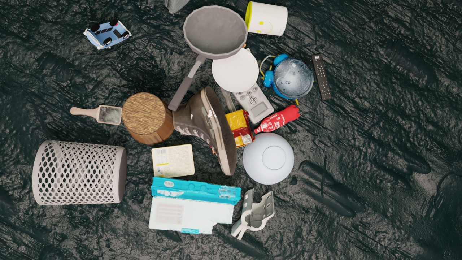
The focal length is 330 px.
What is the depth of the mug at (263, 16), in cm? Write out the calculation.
Edges: (245, 16), (286, 21)
Real size parallel to the image plane ≈ 12.0 cm
Size in the image = √((286 - 245)² + (21 - 16)²) = 41 px
Depth = focal length · real size / size in the image = 330 · 12.0 / 41 = 96.6 cm
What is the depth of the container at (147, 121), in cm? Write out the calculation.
Edges: (147, 92), (147, 144)
Real size parallel to the image plane ≈ 13.2 cm
Size in the image = 144 - 92 = 52 px
Depth = focal length · real size / size in the image = 330 · 13.2 / 52 = 83.8 cm
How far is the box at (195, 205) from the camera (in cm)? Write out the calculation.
Edges: (151, 190), (239, 200)
Real size parallel to the image plane ≈ 23.8 cm
Size in the image = √((239 - 151)² + (200 - 190)²) = 89 px
Depth = focal length · real size / size in the image = 330 · 23.8 / 89 = 88.2 cm
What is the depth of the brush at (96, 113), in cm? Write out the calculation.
Edges: (69, 110), (121, 116)
Real size parallel to the image plane ≈ 14.1 cm
Size in the image = √((121 - 69)² + (116 - 110)²) = 52 px
Depth = focal length · real size / size in the image = 330 · 14.1 / 52 = 89.5 cm
